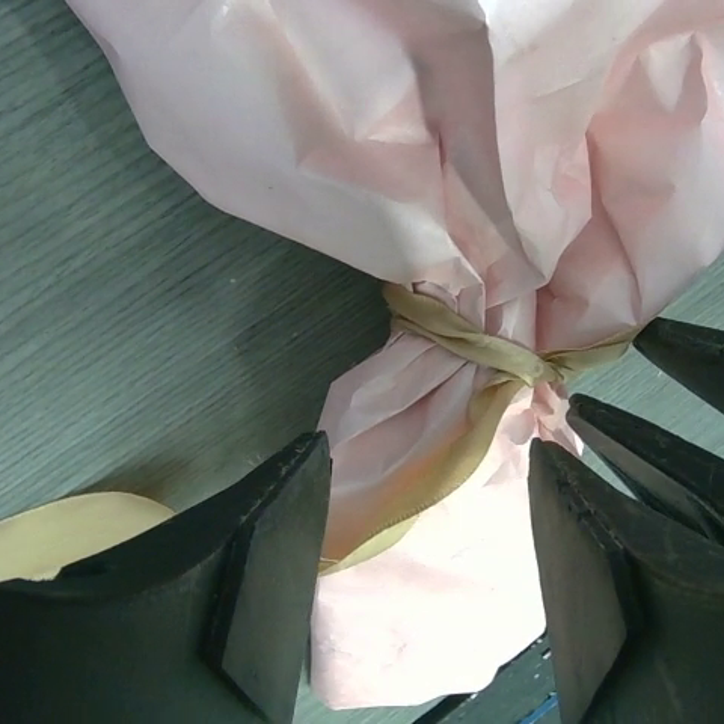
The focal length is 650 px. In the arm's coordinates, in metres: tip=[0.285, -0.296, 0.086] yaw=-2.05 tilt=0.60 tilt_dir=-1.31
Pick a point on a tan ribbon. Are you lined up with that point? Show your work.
Tan ribbon: at (430, 478)
Where the gripper would land if it went straight down: (393, 408)
Error right in the image ≈ 0.004 m
Error up in the image ≈ -0.014 m
Image right, in the arm's axes = (cos(yaw), sin(yaw)) = (cos(-2.05), sin(-2.05)) = (-0.461, -0.887)
Image up, in the arm's axes = (-sin(yaw), cos(yaw)) = (0.887, -0.461)
Move = error right × image right + error up × image up = 0.004 × (-0.461, -0.887) + (-0.014) × (0.887, -0.461) = (-0.014, 0.003) m
Target = tip + move = (0.285, -0.296) + (-0.014, 0.003) = (0.271, -0.293) m
Distance to move = √((-0.014)² + 0.003²) = 0.014 m
Lined up (within 0.02 m)? 0.014 < 0.02, so yes
